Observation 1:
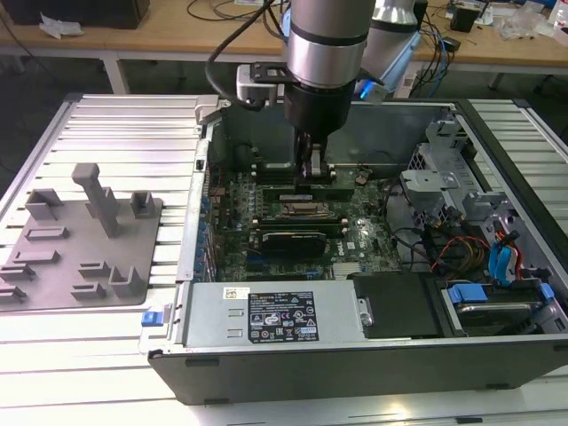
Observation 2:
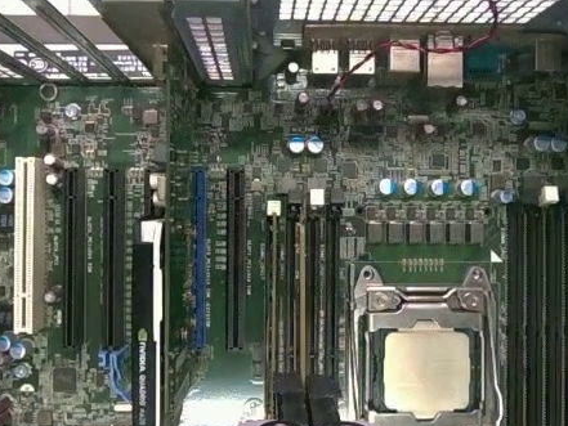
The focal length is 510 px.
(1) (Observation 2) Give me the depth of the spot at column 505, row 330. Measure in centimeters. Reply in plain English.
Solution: Maybe 26.6 cm.
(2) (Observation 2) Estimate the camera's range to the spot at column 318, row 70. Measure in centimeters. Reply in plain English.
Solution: About 24.5 cm from the camera.
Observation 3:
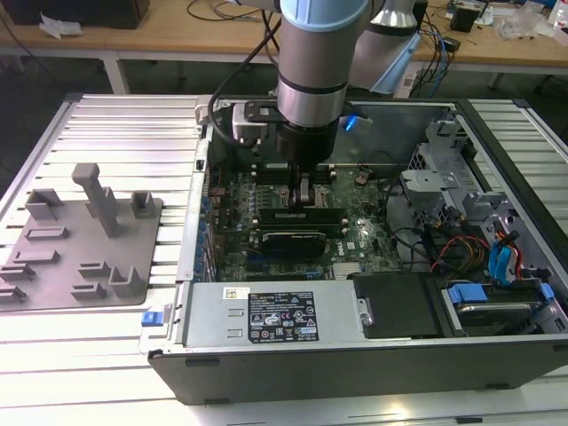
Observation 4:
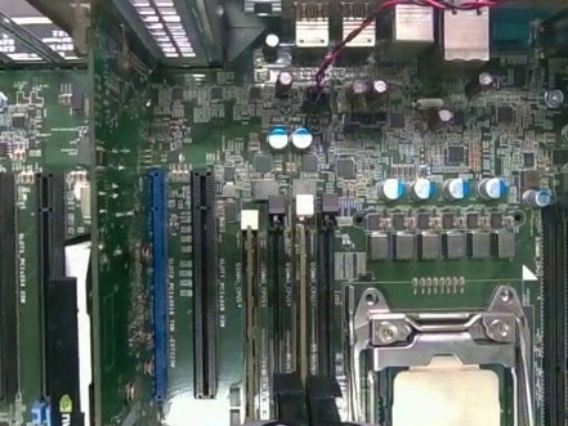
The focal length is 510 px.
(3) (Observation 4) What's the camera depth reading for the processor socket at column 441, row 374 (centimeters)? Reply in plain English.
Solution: 20.6 cm.
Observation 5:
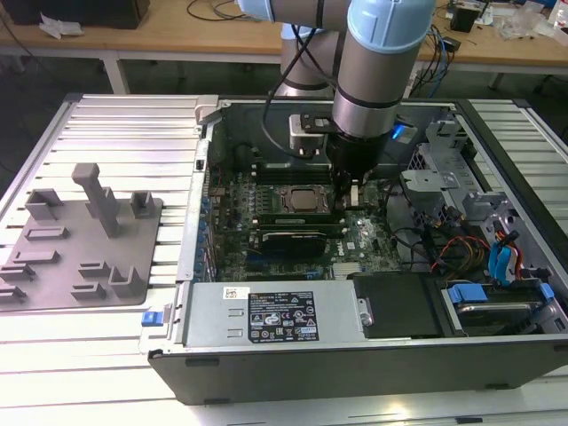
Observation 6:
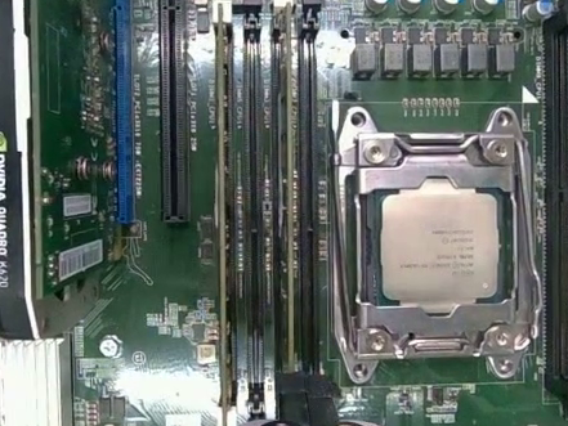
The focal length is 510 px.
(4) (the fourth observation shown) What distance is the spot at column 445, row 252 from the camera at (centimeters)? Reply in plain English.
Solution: Looks like 20.9 cm.
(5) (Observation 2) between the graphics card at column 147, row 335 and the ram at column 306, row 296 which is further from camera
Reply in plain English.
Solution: The ram, it's more distant.
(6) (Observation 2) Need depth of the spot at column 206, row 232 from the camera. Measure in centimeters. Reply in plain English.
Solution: About 26.0 cm.
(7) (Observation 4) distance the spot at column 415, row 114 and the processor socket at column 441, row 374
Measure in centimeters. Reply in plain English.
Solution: Approximately 10.5 cm.
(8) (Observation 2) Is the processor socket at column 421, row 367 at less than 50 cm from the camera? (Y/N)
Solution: Y
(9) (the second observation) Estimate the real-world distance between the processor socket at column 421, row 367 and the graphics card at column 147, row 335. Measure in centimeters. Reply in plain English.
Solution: It comes to 14.1 cm.
